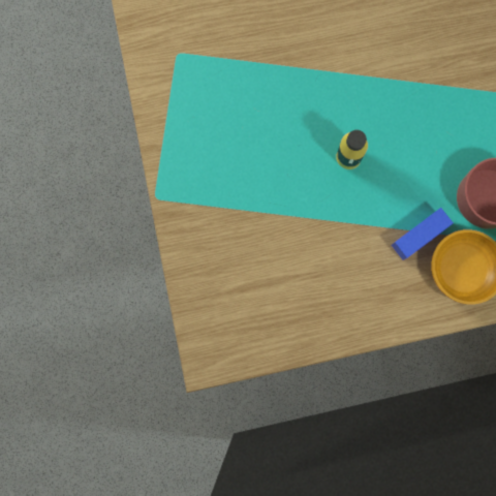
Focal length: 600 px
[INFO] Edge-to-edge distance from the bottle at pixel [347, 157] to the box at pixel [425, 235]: 139 mm
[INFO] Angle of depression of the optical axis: 81 degrees
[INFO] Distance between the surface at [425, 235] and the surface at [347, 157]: 177 mm
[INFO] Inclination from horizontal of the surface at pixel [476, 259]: 0 degrees
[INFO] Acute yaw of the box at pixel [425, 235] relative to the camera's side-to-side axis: 36 degrees
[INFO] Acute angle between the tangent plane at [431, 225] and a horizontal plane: 0 degrees
